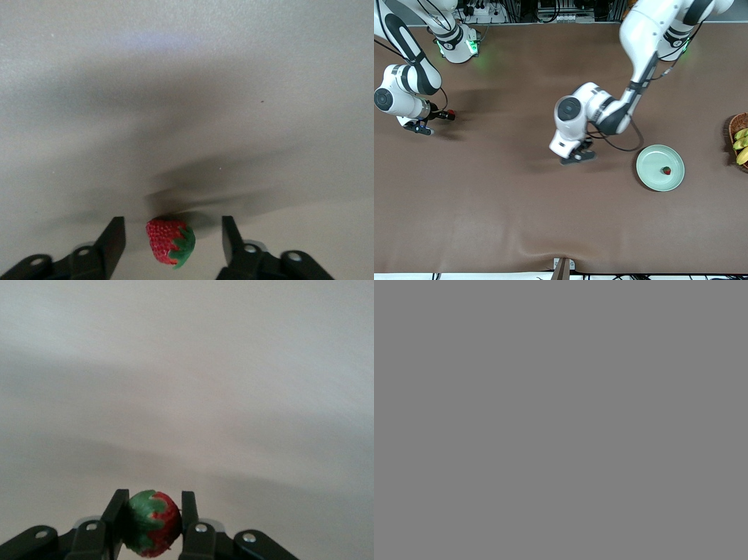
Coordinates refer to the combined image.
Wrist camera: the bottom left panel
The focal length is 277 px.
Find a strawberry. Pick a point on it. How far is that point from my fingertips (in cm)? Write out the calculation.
Where the fingertips would meet: pixel (154, 516), depth ≈ 16.4 cm
Strawberry: pixel (151, 523), depth ≈ 12.7 cm
Ahead = object depth − fingertip depth = 12.7 − 16.4 = -3.7 cm
Right of the fingertips ≈ 0.1 cm
Down from the fingertips ≈ -1.1 cm
Distance = √(ahead² + right² + down²) = √((-3.7)² + 0.1² + (-1.1)²) = 3.9 cm
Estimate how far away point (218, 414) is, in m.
0.23
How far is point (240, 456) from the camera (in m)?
0.24
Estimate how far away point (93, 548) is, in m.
0.10
